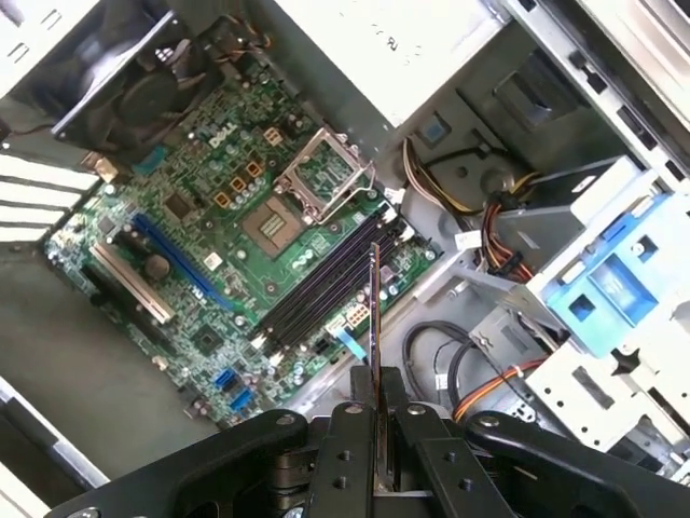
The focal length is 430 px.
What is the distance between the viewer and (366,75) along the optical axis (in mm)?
216

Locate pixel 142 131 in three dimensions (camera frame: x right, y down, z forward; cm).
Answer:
(-13.4, -8.8, 27.9)

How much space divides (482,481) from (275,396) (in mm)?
313

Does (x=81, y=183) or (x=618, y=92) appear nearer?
(x=618, y=92)

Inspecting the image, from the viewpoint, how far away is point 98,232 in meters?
0.360

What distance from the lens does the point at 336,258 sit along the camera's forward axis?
1.175 ft

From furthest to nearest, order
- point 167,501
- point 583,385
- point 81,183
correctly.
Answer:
point 81,183 > point 583,385 > point 167,501

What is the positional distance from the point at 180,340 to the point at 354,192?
0.641ft

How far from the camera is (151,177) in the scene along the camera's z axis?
35.7cm

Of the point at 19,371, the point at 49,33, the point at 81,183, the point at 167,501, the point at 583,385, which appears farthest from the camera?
the point at 81,183

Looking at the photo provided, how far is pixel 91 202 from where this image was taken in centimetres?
35.7

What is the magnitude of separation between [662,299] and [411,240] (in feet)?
0.606

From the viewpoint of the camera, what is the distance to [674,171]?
0.213 m

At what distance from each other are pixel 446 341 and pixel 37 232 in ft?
1.182

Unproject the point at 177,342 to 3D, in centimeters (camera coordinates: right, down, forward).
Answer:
(-14.6, 6.8, 36.7)

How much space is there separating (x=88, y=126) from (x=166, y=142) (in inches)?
4.96

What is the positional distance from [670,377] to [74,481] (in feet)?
1.040

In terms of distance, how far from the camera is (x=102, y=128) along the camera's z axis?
0.244 m

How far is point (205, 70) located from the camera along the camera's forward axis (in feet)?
0.913

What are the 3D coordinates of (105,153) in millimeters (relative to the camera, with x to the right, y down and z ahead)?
(-150, -69, 264)

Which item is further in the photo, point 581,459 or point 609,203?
point 609,203

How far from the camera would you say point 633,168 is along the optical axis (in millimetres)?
219
